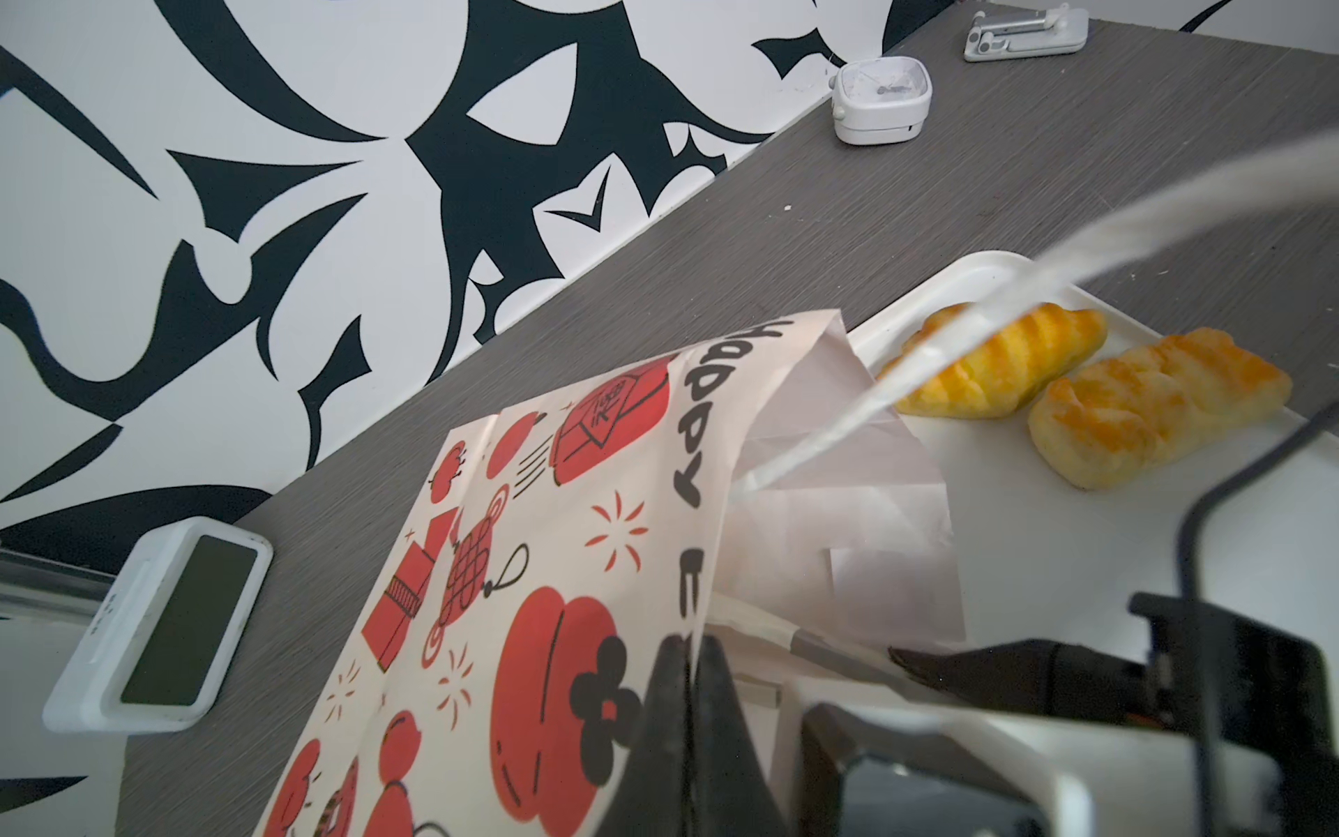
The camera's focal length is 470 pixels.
Where should a robot be, left or right of the croissant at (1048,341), to pull it away from the side edge of the picture it's nearest?
left

Suppose a robot must pull the crusty roll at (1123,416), not push it, so it lines up with the image centre. Which side of the crusty roll should the gripper hold, left or right?
left

The crusty roll would fall on which page of a book spread, right or left, if the image is printed as-is?
right

